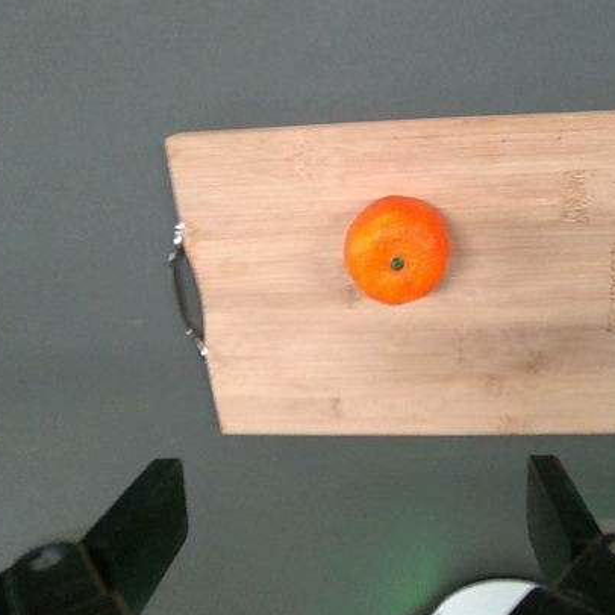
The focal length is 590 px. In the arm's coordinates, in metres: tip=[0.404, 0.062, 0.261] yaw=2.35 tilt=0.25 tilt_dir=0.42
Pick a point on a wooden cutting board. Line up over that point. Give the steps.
Wooden cutting board: at (530, 338)
Spot straight below the gripper: (407, 268)
Error right in the picture ≈ 0.085 m
Error up in the picture ≈ -0.072 m
Picture right, in the arm's axes = (cos(yaw), sin(yaw)) = (cos(2.35), sin(2.35)) = (-0.703, 0.711)
Picture up, in the arm's axes = (-sin(yaw), cos(yaw)) = (-0.711, -0.703)
Move = error right · picture right + error up · picture up = 0.085 · (-0.703, 0.711) + (-0.072) · (-0.711, -0.703) = (-0.009, 0.111) m
Goal = tip + move = (0.404, 0.062) + (-0.009, 0.111) = (0.395, 0.173) m
Length of the move = √((-0.009)² + 0.111²) = 0.111 m
Lined up already (within 0.02 m)? 0.111 ≥ 0.02, so no
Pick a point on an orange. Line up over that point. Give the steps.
Orange: at (396, 244)
Spot straight below the gripper: (407, 268)
Error right in the picture ≈ -0.006 m
Error up in the picture ≈ 0.015 m
Picture right, in the arm's axes = (cos(yaw), sin(yaw)) = (cos(2.35), sin(2.35)) = (-0.703, 0.711)
Picture up, in the arm's axes = (-sin(yaw), cos(yaw)) = (-0.711, -0.703)
Move = error right · picture right + error up · picture up = -0.006 · (-0.703, 0.711) + 0.015 · (-0.711, -0.703) = (-0.006, -0.015) m
Goal = tip + move = (0.404, 0.062) + (-0.006, -0.015) = (0.398, 0.047) m
Length of the move = √((-0.006)² + (-0.015)²) = 0.016 m
Lined up already (within 0.02 m)? 0.016 < 0.02, so yes
